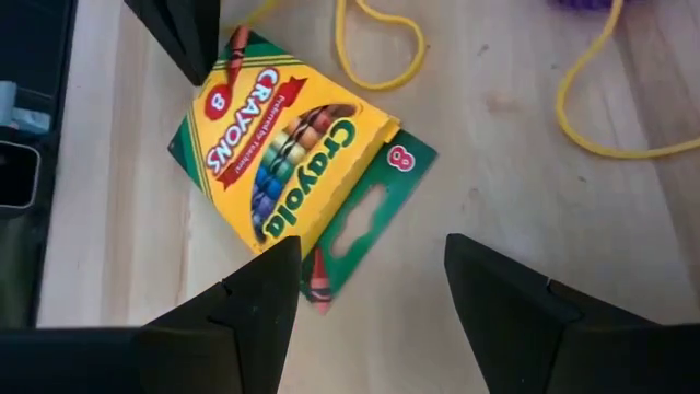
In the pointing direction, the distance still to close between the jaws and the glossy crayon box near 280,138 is 3.8 centimetres.
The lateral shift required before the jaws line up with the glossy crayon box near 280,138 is 3.6 centimetres left.
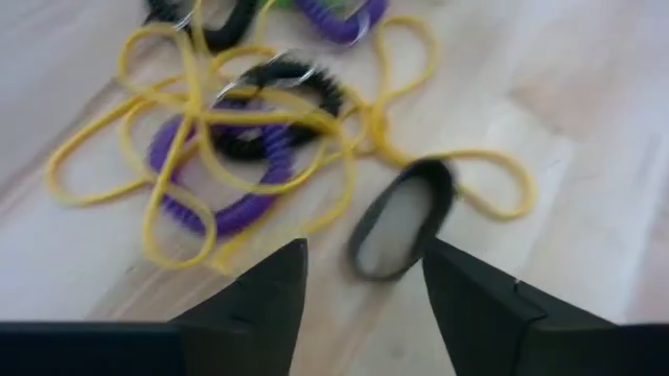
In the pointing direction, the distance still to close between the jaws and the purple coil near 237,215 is 1.7 centimetres.
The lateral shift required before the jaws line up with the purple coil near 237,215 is 4.7 centimetres left.
